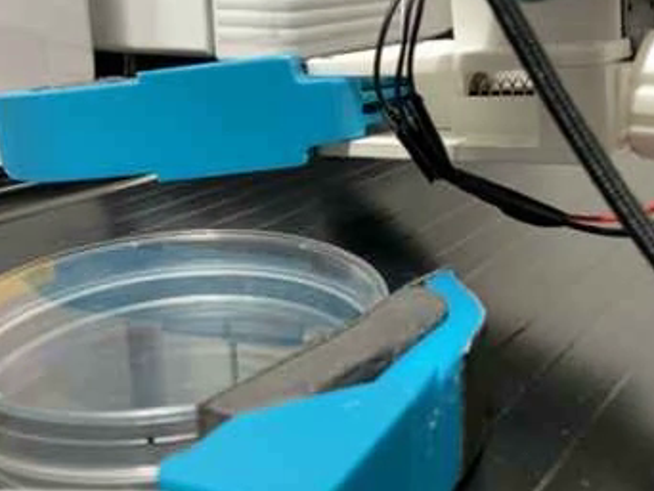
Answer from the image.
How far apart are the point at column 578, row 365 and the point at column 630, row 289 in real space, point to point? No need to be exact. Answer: 0.05 m.
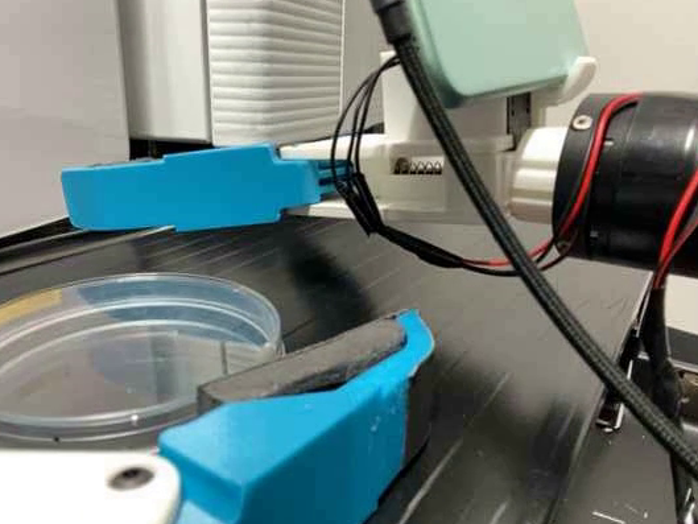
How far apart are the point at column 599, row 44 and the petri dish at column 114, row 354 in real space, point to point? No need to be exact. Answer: 0.58 m.
